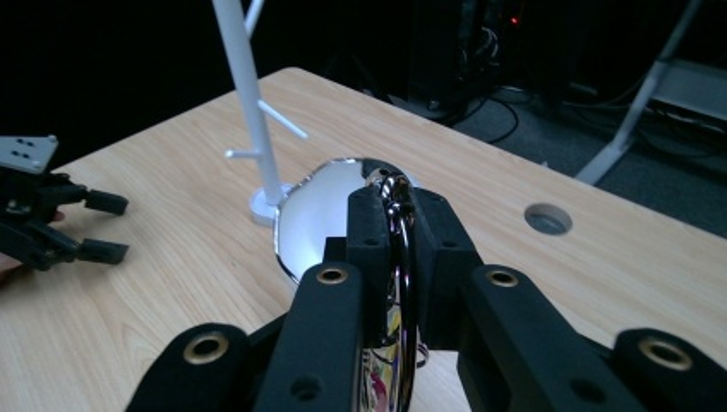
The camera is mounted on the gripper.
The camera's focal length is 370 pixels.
Q1. Checking: how far is the spot at (671, 71) from the spot at (336, 86)?
(A) 74.8 centimetres (B) 129.6 centimetres
A1. B

Q2. How far are the spot at (494, 131) and the spot at (626, 296) from each other?
(A) 144.5 centimetres (B) 91.7 centimetres
A2. A

Q3. Depth reading at the spot at (671, 71)?
(A) 127.5 centimetres (B) 268.7 centimetres
A3. A

Q4. Taking 60 centimetres as the threshold, is the spot at (131, 352) beyond it from the camera?
(A) No (B) Yes
A4. A

Q5. I'd like to know how much farther the spot at (494, 131) is than the spot at (336, 86) from where the camera is.
(A) 173.5 centimetres (B) 101.9 centimetres
A5. B

Q6. How far is the spot at (568, 145) from me, looking through this camera?
(A) 83.7 centimetres (B) 157.5 centimetres
A6. B

Q7. Checking: how far is the spot at (626, 296) from my camera right now?
(A) 22.9 centimetres (B) 15.7 centimetres (C) 33.5 centimetres
A7. C

